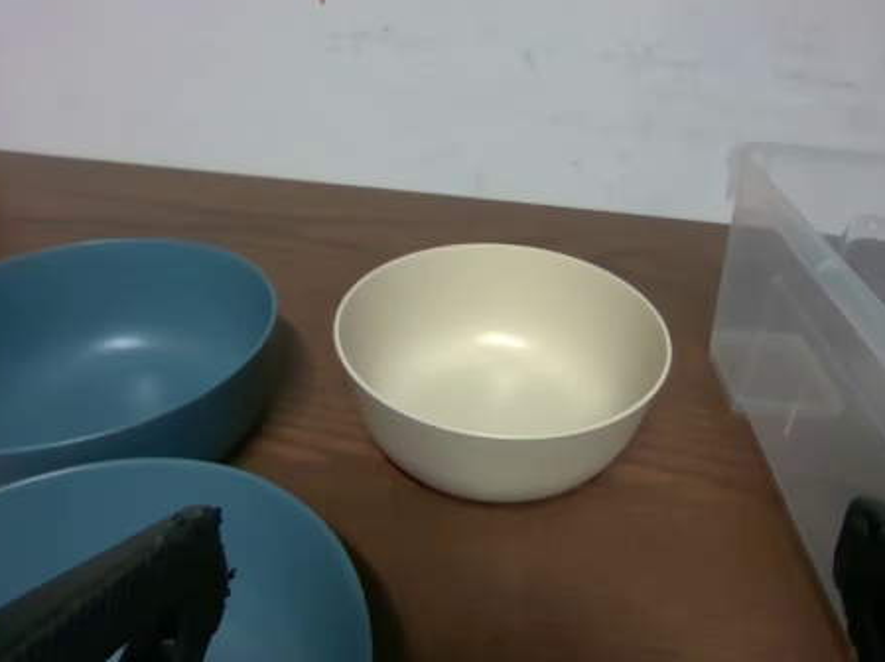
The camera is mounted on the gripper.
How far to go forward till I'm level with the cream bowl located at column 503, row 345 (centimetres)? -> 26.9
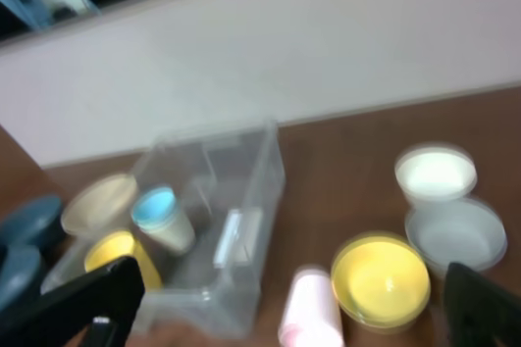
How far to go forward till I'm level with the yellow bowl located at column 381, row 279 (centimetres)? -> 26.6
